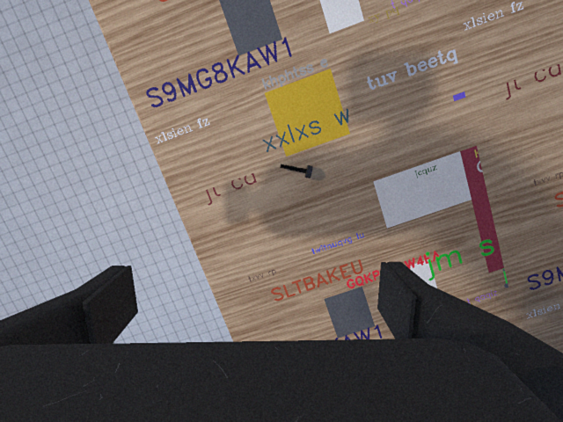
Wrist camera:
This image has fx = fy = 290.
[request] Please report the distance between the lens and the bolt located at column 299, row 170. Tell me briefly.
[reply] The depth is 213mm.
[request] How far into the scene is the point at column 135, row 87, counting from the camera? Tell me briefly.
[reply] Its depth is about 208mm.
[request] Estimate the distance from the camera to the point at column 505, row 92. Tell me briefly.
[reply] The camera is 211mm from the point at column 505, row 92.
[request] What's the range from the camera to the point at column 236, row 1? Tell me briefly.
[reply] 199mm.
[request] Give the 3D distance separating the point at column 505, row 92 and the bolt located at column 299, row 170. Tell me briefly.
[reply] Estimated: 162mm.
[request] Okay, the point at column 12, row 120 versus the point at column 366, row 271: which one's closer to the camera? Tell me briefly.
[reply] That's the point at column 366, row 271.
